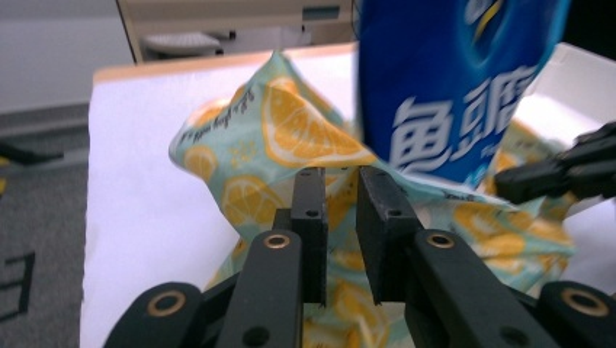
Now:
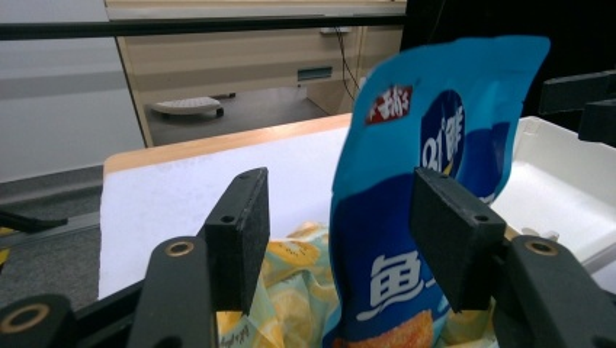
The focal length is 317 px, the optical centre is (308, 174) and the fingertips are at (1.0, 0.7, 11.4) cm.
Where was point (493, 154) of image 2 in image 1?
[540, 15]
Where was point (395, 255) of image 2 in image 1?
[426, 103]
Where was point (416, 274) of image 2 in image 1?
[444, 138]
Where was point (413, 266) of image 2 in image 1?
[443, 123]
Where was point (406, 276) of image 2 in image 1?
[432, 136]
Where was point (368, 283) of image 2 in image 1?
[389, 134]
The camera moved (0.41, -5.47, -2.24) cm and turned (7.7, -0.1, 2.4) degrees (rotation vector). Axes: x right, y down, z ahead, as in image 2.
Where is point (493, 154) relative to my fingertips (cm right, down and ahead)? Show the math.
Same point in image 1: (540, 15)
Lens distortion: small
Corrected for the turn = (540, 15) rotated by (-7.7, 0.1, -2.4) degrees = (522, 56)
Disparity in y = 56 − 154 = -98 px
Pixels from centre = 56 − 174 = -118 px
Depth = (focal length × move down − pixels from centre × move ahead) / disparity = (317 × (-5.47) − (-118) × (-2.24)) / (-98) = (-1733.99 − 264.32) / (-98) = -1998.31 / (-98) = 20.4 cm
Right of the camera ≈ 12.1 cm
Down from the camera ≈ -1.3 cm
From the fingertips = (right, down, depth) − fingertips = (12.1, -1.3, 20.4) − (1.0, 0.7, 11.4) = (11.1, -2.0, 9.0) cm
Would closing now pinch that exact spot? no
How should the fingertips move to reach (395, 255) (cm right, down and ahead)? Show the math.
Same point in image 1: (426, 103)
Lens distortion: small
Corrected for the turn = (426, 103) rotated by (-7.7, 0.1, -2.4) degrees = (422, 142)
Disparity in y = 142 − 255 = -113 px
Pixels from centre = 142 − 174 = -32 px
Depth = (focal length × move down − pixels from centre × move ahead) / disparity = (317 × (-5.47) − (-32) × (-2.24)) / (-113) = (-1733.99 − 71.68) / (-113) = -1805.67 / (-113) = 16.0 cm
Right of the camera = (x − centre x) × depth / focal length = (395 − 308) × 16.0 / 317 = 4.4 cm
Down from the camera = (y − centre y) × depth / focal length = (255 − 174) × 16.0 / 317 = 4.1 cm
From the fingertips = (right, down, depth) − fingertips = (4.4, 4.1, 16.0) − (1.0, 0.7, 11.4) = (3.4, 3.4, 4.6) cm
Would closing now pinch that exact spot? no
